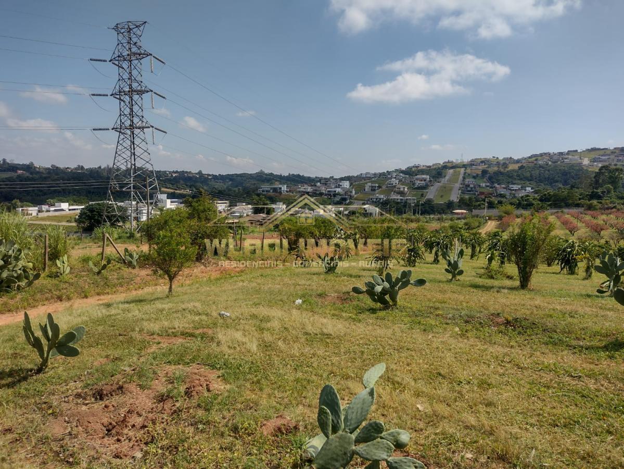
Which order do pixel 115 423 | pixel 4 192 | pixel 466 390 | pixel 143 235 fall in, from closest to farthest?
pixel 115 423 < pixel 466 390 < pixel 143 235 < pixel 4 192

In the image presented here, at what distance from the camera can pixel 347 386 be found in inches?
187

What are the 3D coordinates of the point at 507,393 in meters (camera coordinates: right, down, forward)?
(2.56, 2.07, 4.50)

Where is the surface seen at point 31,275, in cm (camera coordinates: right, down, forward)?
(-954, 141, 1169)

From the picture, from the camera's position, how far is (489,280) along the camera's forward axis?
13.8 m

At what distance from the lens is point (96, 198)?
227 feet

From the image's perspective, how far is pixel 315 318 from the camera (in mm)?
8062

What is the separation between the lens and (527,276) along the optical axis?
1166 centimetres

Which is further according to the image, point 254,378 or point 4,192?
point 4,192

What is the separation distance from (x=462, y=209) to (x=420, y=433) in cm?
7873

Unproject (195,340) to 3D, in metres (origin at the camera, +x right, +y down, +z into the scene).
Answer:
(-2.25, 2.05, 6.64)

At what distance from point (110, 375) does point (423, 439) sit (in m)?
4.35

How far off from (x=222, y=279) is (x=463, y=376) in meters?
12.1

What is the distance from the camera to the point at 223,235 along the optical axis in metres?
20.2

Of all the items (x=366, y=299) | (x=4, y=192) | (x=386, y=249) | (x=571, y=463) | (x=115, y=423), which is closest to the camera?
(x=571, y=463)

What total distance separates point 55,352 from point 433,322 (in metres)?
7.09

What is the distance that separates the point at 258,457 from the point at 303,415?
81 cm

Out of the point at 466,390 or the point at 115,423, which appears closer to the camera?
the point at 115,423

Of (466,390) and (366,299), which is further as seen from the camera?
(366,299)

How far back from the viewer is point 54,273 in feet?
43.1

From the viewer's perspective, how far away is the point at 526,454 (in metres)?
3.29

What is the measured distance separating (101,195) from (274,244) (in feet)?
206

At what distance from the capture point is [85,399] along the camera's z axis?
4.39m
